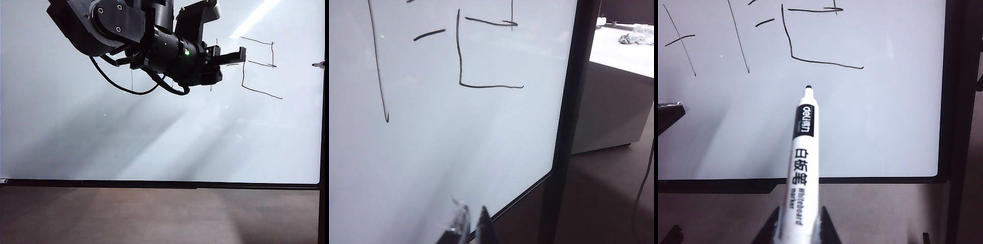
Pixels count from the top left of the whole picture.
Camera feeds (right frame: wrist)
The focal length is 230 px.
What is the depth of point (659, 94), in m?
0.414
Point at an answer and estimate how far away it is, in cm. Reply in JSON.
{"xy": [815, 36], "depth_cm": 31.1}
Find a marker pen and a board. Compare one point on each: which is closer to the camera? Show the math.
Marker pen: at (802, 167), depth ≈ 10.4 cm
Board: at (871, 127), depth ≈ 37.5 cm
Depths: 10.4 < 37.5
Closer to the camera: marker pen
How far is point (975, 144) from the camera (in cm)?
37.5
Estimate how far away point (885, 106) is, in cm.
35.0
